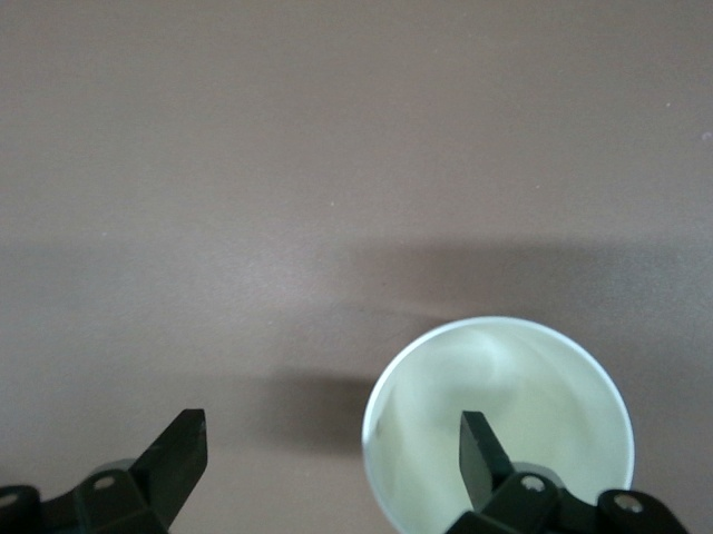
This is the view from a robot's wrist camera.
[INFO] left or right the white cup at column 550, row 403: right
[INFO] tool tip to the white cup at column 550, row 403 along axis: 3.3 cm
